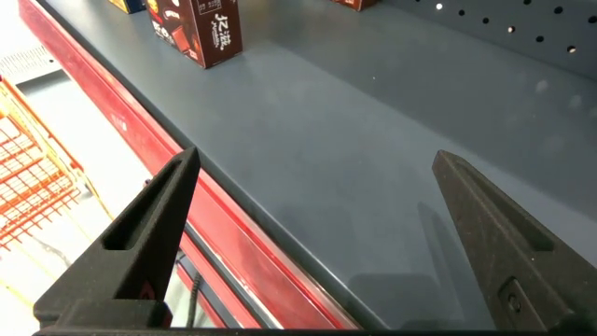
real distance the shelf at (354, 121) to the surface at (155, 59)	7.7 inches.
further back: the surface at (90, 191) or the shelf at (354, 121)	The surface at (90, 191).
range the surface at (90, 191) to the surface at (174, 136)	48.1 inches.
